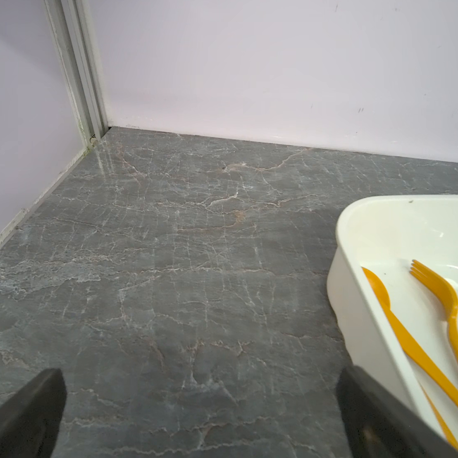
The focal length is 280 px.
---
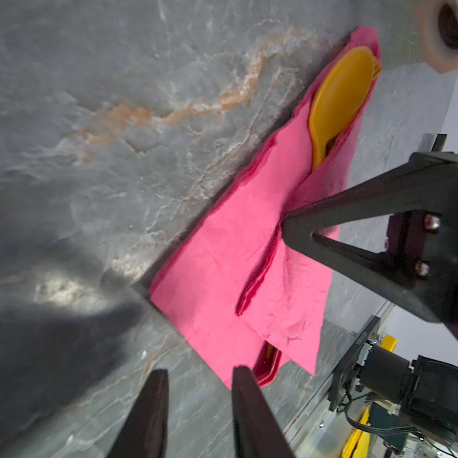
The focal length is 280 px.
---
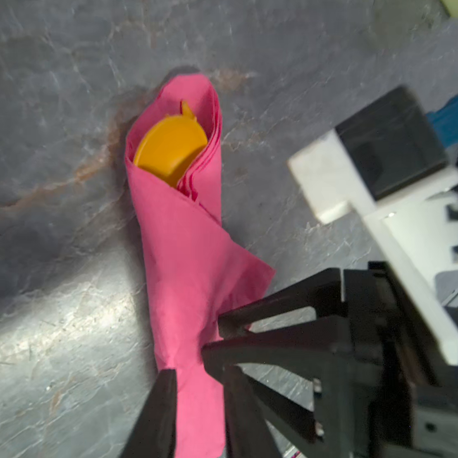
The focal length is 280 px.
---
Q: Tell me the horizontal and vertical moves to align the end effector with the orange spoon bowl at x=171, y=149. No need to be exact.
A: 0.01 metres to the left, then 0.06 metres up.
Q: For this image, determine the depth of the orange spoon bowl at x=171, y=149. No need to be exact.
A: 0.13 metres.
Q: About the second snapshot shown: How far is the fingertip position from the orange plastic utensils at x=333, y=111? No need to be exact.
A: 0.14 metres.
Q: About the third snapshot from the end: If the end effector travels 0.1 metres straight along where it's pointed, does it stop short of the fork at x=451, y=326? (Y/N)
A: N.
